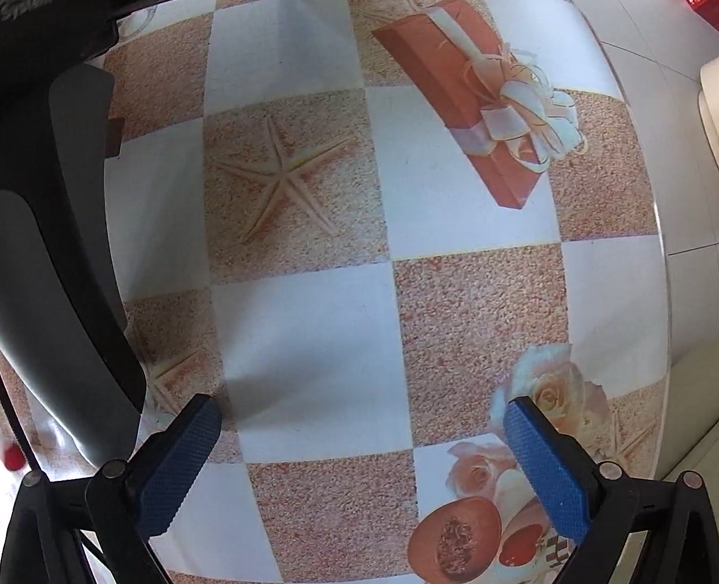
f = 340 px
I want to know how far point column 388, row 220 is from the camera. A rough figure will do. Tell me briefly.
Point column 388, row 220 lies at roughly 10cm from the camera.
How far from the camera would you say point column 137, row 287 is? A rough figure will do. Tell me briefly.
The depth at point column 137, row 287 is 10cm.
Between point column 137, row 287 and point column 455, row 212, how far is it? A rough figure will do. Answer in a sentence.
The estimated distance from point column 137, row 287 to point column 455, row 212 is 11cm.
How far away does point column 355, row 351 sit from the point where this was shot? A rough figure will do. Answer in a sentence.
The distance from the camera to point column 355, row 351 comes out to 11cm.
What depth would a depth sensor at the camera report for point column 564, row 214? A rough figure will do. Answer in a sentence.
Along the camera's viewing axis, point column 564, row 214 is 10cm out.
Where along the depth axis is point column 461, row 213, counting from the camera? A rough figure will do. Answer in a sentence.
The range from the camera to point column 461, row 213 is 10cm.
